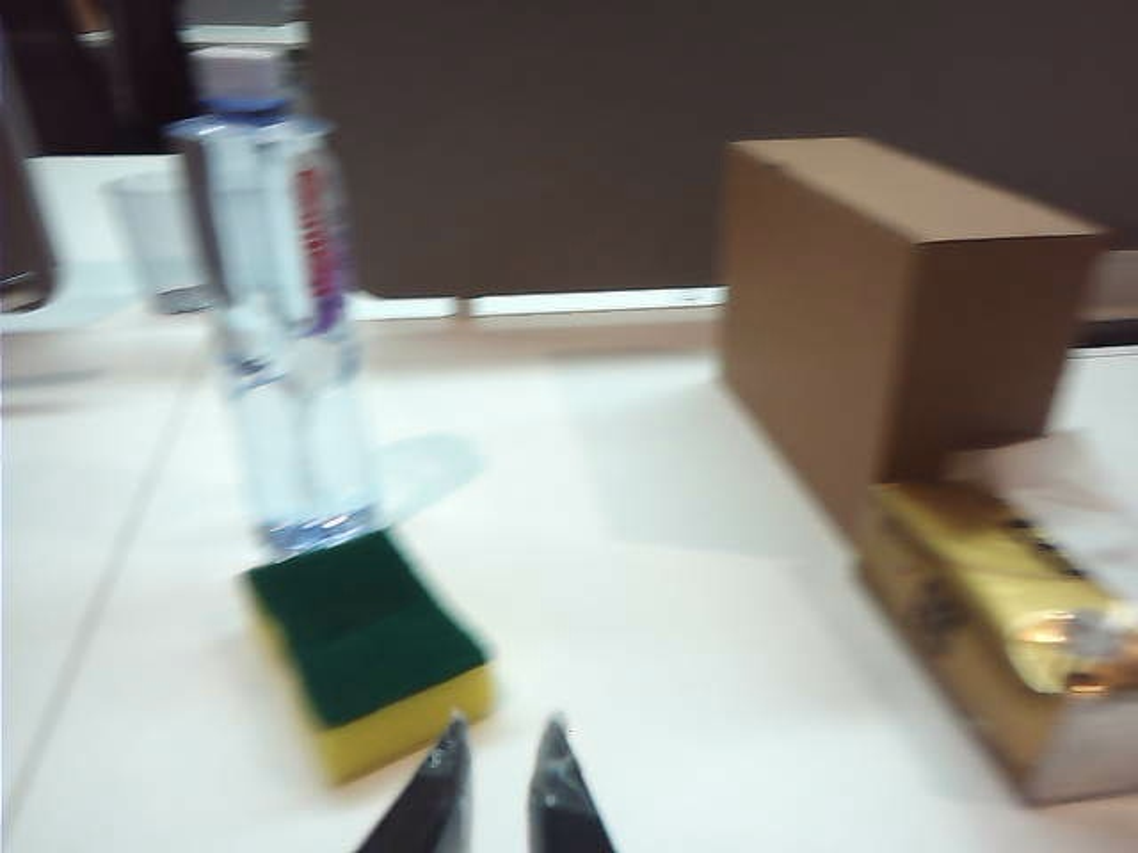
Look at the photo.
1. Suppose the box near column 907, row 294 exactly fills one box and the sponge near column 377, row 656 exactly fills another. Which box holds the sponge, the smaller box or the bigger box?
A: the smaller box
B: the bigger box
A: the smaller box
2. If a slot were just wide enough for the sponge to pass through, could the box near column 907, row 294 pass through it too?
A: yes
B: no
B: no
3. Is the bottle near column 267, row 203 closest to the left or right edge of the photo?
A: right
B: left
B: left
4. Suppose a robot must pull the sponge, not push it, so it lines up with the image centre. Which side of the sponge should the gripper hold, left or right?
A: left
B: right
B: right
